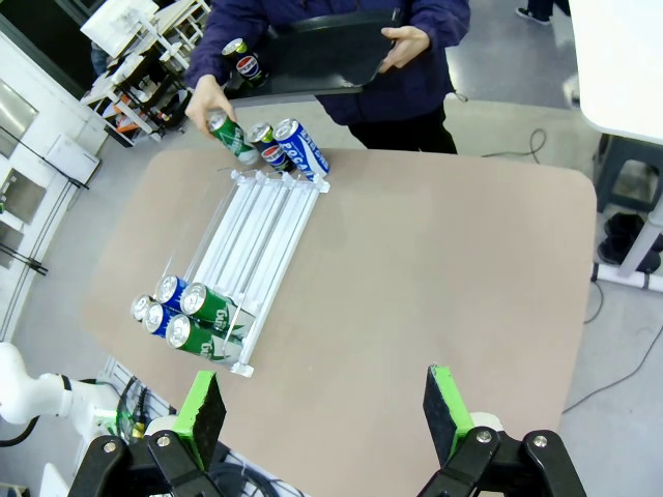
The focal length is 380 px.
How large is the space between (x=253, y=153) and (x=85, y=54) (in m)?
4.443

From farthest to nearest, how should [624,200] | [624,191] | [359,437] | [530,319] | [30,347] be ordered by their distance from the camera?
[30,347]
[624,191]
[624,200]
[359,437]
[530,319]

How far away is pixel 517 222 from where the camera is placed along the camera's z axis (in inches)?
20.41

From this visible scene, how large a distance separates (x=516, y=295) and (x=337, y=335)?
0.272 meters

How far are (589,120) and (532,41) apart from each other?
179.5 cm

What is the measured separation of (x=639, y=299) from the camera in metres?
1.079

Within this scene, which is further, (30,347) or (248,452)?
(30,347)

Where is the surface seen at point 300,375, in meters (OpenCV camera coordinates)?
(-0.049, 0.183, 0.567)

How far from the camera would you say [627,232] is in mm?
1093

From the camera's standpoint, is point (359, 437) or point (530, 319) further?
point (359, 437)

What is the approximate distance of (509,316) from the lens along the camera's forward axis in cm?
47.1

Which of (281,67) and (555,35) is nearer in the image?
(281,67)

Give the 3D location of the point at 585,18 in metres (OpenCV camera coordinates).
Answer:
(0.621, -0.589, 0.629)

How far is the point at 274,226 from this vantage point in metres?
0.716

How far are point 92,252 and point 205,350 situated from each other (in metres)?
2.928

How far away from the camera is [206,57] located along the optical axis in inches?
26.84

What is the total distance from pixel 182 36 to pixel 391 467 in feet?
12.361

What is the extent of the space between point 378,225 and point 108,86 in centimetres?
319.7

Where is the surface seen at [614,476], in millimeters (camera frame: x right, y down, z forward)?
(982, 761, 870)

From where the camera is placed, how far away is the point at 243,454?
1.798ft

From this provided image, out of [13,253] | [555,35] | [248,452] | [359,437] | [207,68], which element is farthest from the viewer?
[13,253]

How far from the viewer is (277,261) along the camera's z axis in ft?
2.208

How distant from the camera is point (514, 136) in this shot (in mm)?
1594
